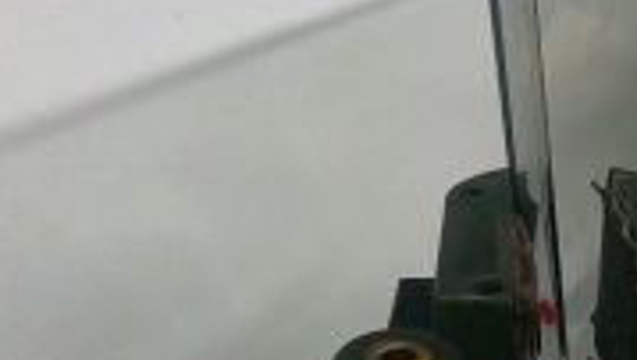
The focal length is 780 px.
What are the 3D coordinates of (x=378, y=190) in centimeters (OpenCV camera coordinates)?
(1.6, 0.3, 20.3)

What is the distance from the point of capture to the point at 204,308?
0.553 feet

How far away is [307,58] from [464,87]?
0.05 m

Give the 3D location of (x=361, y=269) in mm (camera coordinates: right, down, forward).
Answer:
(11, 21, 184)

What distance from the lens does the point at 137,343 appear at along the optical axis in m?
0.16

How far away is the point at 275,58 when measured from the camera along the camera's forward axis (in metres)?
0.23

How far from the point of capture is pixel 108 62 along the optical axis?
213 millimetres

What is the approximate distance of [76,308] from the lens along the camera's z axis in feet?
0.53

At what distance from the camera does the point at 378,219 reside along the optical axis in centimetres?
19.7

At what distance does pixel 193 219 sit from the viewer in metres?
0.18

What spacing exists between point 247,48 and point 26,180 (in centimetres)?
7.4

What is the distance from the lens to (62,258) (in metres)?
0.17

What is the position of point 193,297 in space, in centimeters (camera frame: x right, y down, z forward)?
(-2.5, 2.5, 17.0)

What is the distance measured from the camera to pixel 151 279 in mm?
171
